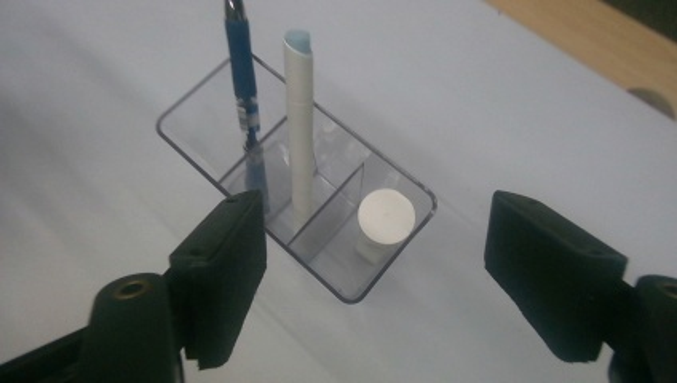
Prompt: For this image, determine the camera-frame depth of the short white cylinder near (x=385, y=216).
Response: Approximately 167 millimetres

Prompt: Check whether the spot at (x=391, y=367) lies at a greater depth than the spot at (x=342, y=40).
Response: No

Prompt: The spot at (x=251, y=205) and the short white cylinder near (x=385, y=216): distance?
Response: Approximately 94 millimetres

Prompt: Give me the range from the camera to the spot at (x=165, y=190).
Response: Approximately 263 millimetres

